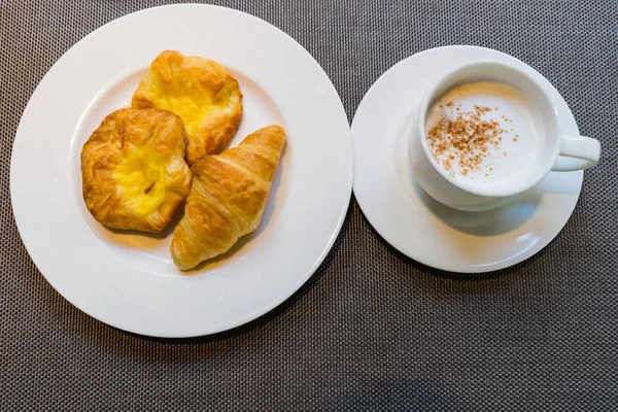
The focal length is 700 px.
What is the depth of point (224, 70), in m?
0.48
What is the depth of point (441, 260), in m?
0.46
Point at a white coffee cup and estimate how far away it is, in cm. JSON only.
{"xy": [546, 162], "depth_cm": 42.1}
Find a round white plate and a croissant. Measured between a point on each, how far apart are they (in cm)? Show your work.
Round white plate: at (420, 209), depth ≈ 46.9 cm
Croissant: at (227, 197), depth ≈ 45.3 cm
Offset in the image plane ≈ 12.9 cm
Depth offset = 46.9 - 45.3 = 1.6 cm
Distance = √(offset in the image plane² + depth offset²) = √(12.9² + 1.6²) = 13.0 cm
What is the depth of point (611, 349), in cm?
48.6
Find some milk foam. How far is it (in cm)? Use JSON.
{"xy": [510, 136], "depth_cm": 43.6}
